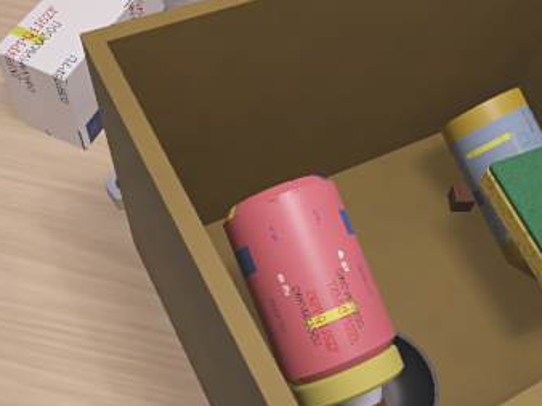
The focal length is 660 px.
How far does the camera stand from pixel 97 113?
564 millimetres

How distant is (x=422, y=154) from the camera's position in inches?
23.12

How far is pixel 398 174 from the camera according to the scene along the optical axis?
57.5cm

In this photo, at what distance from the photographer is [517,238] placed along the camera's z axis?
0.44 metres

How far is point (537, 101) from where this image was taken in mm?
585

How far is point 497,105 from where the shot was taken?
18.98 inches

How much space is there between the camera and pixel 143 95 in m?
0.38

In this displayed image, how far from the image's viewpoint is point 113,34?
13.51 inches

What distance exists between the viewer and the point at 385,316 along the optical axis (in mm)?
361
